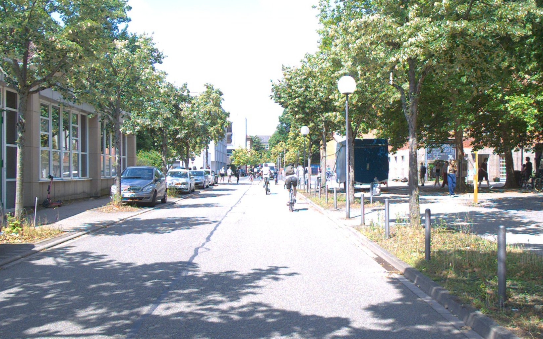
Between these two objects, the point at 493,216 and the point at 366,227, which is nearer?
the point at 366,227

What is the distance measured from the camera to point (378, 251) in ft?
32.4

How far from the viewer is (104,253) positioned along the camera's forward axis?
10029 millimetres

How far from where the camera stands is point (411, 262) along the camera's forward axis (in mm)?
8267

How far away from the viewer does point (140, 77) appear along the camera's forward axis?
19.8 meters

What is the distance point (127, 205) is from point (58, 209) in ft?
8.27

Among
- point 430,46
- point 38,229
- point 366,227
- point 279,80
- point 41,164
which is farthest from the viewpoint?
point 279,80

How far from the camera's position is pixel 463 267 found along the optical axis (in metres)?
7.61

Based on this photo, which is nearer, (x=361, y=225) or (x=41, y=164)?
(x=361, y=225)

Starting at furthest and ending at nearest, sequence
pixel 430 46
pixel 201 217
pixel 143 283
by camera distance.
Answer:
pixel 201 217, pixel 430 46, pixel 143 283

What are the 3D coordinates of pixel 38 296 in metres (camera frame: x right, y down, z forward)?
(-2.88, 1.50, 6.63)

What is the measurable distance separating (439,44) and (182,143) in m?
31.6

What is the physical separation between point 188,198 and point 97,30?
56.8 feet

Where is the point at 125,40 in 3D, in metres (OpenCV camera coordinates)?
(-5.41, -4.54, 19.79)

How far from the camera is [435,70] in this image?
11069 mm

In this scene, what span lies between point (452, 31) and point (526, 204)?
10901mm

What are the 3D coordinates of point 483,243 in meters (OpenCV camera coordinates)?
(3.69, 1.22, 9.31)

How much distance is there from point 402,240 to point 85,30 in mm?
7882

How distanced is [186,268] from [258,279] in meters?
1.38

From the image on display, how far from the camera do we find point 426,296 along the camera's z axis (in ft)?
21.6

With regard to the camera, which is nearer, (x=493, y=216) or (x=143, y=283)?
(x=143, y=283)

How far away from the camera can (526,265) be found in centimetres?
753

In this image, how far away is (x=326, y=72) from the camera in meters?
21.3
